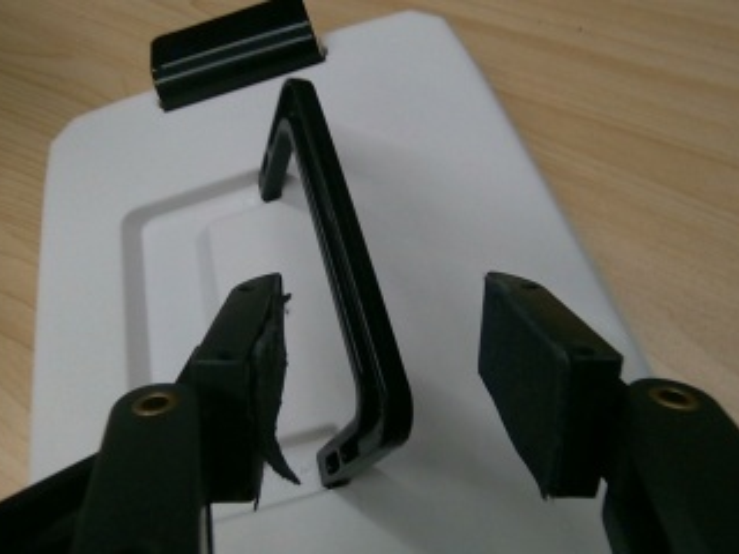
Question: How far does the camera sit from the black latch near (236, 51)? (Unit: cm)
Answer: 19.2 centimetres

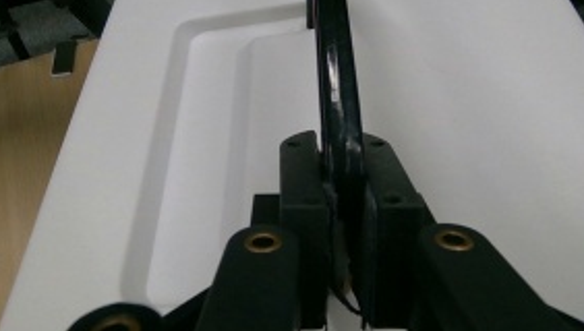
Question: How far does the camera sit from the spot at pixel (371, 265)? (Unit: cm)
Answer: 7.9 centimetres

